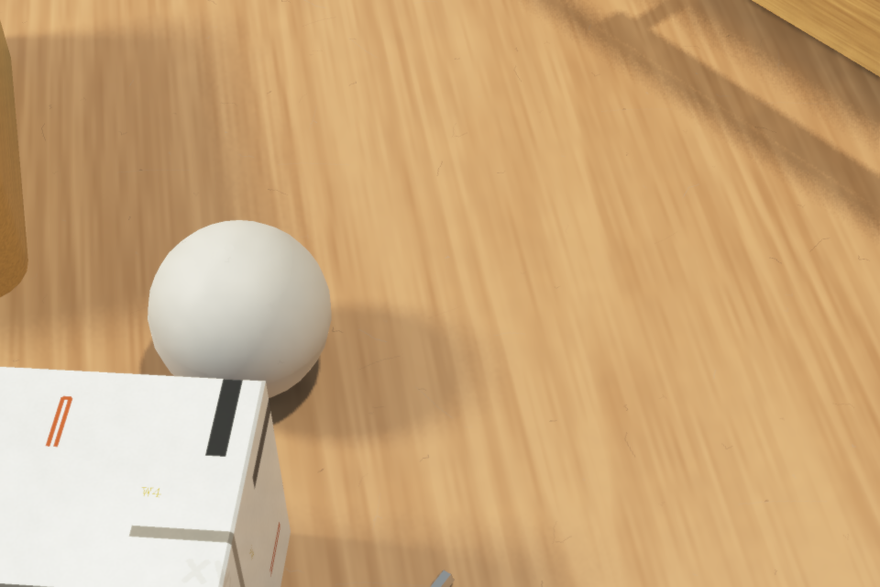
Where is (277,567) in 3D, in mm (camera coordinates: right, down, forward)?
(-43, 73, 426)

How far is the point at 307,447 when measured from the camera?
1.526ft

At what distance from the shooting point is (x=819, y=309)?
0.497m

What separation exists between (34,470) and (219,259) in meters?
0.091

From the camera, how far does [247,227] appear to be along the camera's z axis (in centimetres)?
45.6

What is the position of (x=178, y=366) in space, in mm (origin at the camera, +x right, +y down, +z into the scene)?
(-74, 21, 451)

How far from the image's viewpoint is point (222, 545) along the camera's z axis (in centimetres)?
36.2

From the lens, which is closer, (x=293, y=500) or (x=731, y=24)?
(x=293, y=500)

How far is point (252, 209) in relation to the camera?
20.97 inches

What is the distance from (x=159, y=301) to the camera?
44.9 centimetres

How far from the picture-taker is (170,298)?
446 millimetres

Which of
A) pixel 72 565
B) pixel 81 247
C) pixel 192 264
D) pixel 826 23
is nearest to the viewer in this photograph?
pixel 72 565

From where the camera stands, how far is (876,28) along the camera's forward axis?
54.4 cm

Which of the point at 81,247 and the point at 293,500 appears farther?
the point at 81,247

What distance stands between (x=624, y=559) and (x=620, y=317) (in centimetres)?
8.8

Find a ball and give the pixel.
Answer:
[240,306]

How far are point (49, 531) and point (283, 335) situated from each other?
10.1cm

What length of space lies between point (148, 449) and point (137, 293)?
0.135 m
